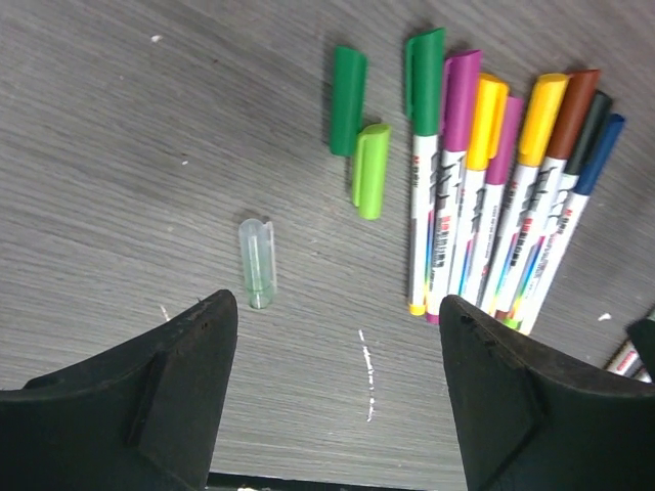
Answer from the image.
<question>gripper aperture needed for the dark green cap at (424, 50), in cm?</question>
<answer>Roughly 1.4 cm.</answer>
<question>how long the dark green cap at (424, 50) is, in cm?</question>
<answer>Best guess, 4.0 cm.</answer>
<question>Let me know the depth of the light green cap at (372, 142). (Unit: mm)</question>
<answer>Its depth is about 182 mm.</answer>
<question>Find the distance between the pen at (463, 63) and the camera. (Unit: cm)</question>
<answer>I'd say 17.7 cm.</answer>
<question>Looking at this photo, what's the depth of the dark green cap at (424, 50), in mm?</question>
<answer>The camera is 170 mm from the dark green cap at (424, 50).</answer>
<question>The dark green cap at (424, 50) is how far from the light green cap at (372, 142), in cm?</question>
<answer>I get 4.0 cm.</answer>
